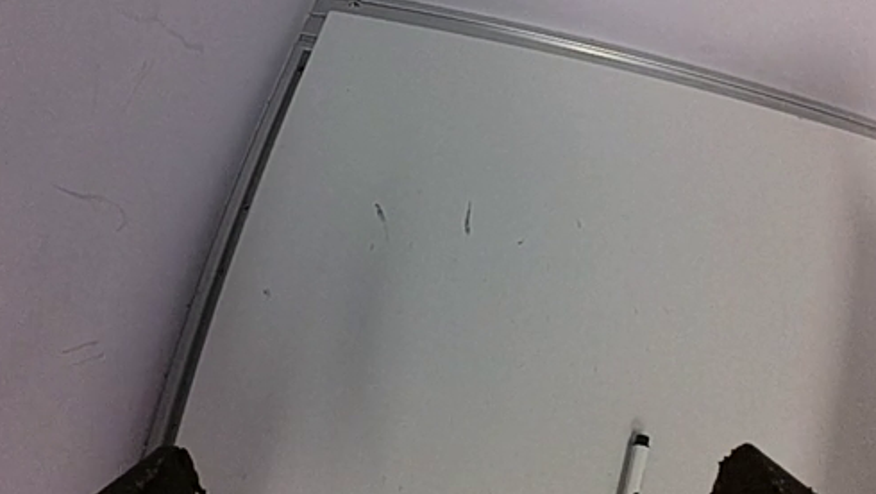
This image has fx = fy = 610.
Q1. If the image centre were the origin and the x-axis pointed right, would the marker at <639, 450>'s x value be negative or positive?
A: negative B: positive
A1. B: positive

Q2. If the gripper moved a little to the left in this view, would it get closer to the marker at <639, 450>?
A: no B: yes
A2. A: no

